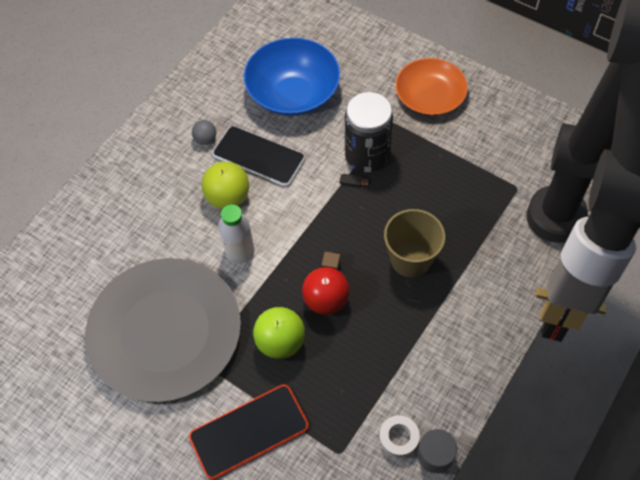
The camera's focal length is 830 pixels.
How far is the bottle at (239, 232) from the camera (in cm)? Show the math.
Physical size ≈ 4.5 cm
Opposite edges: (221, 237), (250, 230)
Apparent size = √((250 - 221)² + (237 - 230)²) = 30 px
Depth = focal length × physical size / apparent size = 830 × 4.5 / 30 = 124.5 cm
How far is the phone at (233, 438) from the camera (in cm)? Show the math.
Physical size ≈ 15.7 cm
Opposite edges: (198, 456), (298, 407)
Apparent size = √((298 - 198)² + (456 - 407)²) = 111 px
Depth = focal length × physical size / apparent size = 830 × 15.7 / 111 = 117.4 cm
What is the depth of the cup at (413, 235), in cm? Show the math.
Physical size ≈ 10.0 cm
Opposite edges: (393, 267), (429, 213)
Apparent size = √((429 - 393)² + (267 - 213)²) = 65 px
Depth = focal length × physical size / apparent size = 830 × 10.0 / 65 = 127.7 cm
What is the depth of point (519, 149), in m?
1.431
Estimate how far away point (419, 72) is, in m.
1.508
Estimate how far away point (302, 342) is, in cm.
123.2
